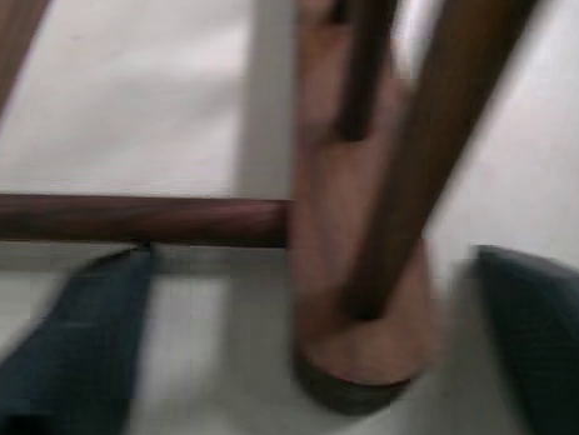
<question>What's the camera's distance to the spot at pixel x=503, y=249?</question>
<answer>4.0 in.</answer>
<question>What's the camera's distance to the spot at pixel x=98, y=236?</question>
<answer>3.7 in.</answer>
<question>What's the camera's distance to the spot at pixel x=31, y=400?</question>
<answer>2.2 in.</answer>
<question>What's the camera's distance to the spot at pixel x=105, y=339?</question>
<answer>2.8 in.</answer>
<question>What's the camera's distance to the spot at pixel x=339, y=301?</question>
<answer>3.2 in.</answer>
